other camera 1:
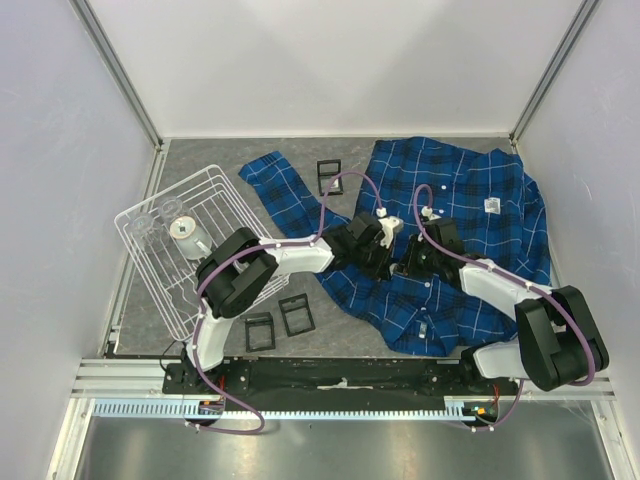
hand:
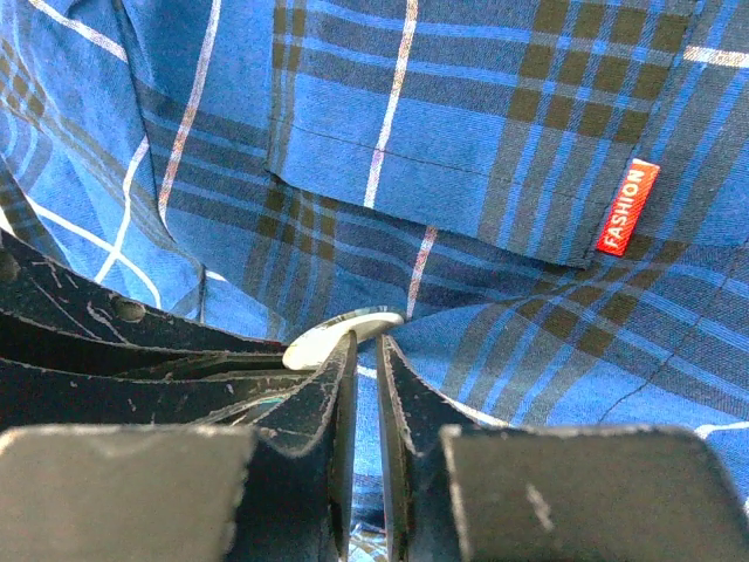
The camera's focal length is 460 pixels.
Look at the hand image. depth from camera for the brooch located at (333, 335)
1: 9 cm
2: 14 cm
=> 2
